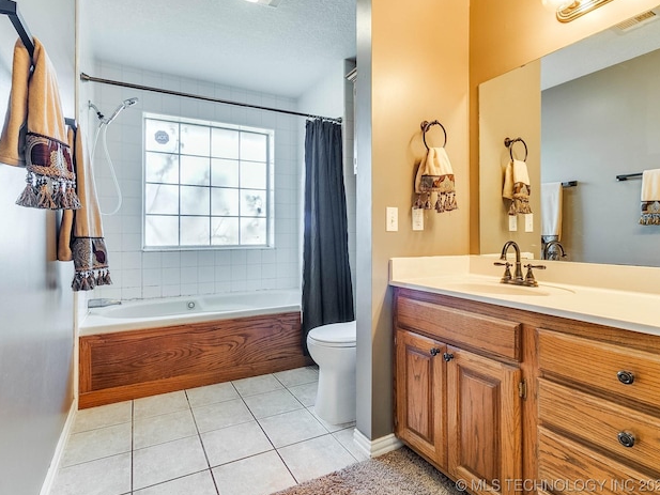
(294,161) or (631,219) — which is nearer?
(631,219)

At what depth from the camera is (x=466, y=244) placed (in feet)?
6.36

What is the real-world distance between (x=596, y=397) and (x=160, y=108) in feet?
11.9

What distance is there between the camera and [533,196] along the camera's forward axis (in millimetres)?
1665

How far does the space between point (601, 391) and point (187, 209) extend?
11.0 ft

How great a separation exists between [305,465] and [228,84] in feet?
11.0

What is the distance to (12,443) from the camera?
102 cm

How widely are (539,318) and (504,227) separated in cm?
82

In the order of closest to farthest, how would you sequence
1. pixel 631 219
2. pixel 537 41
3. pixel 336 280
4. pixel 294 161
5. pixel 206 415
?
pixel 631 219, pixel 537 41, pixel 206 415, pixel 336 280, pixel 294 161

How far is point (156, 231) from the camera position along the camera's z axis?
10.7 ft

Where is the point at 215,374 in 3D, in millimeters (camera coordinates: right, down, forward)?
(-826, 920, 2513)

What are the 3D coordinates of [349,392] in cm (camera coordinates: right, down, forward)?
(11, 83, 198)

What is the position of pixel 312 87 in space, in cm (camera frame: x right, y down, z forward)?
(-17, -162, 346)

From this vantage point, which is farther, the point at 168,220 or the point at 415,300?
the point at 168,220

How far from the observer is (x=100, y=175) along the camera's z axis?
2974 millimetres

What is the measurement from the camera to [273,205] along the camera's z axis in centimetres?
374

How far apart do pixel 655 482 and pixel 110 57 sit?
13.1 feet

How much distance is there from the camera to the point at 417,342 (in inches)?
60.3

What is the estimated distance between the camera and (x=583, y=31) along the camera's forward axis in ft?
4.68

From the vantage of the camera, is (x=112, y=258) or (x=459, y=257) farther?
(x=112, y=258)

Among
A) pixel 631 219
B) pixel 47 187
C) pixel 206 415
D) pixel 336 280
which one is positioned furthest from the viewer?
pixel 336 280

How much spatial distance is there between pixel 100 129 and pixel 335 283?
233 cm

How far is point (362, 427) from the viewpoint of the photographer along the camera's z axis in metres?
1.71
